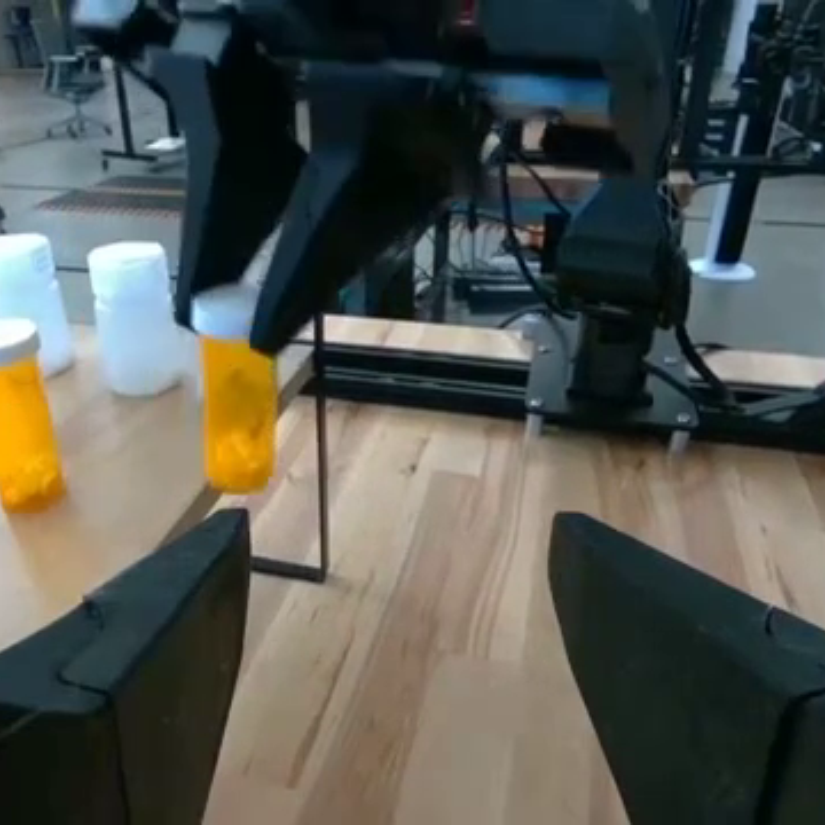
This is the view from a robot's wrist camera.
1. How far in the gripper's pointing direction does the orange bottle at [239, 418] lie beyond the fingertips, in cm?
12.8 cm
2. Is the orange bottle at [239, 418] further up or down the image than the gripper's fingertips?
up
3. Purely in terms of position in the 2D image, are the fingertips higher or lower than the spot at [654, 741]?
higher
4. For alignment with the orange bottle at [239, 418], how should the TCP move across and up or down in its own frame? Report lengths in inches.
1.8 in left, 1.0 in down
